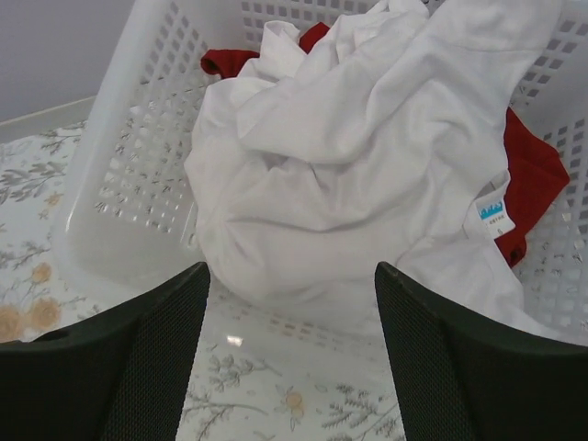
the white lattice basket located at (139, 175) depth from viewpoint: 26.6 cm
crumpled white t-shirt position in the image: (358, 156)
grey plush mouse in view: false
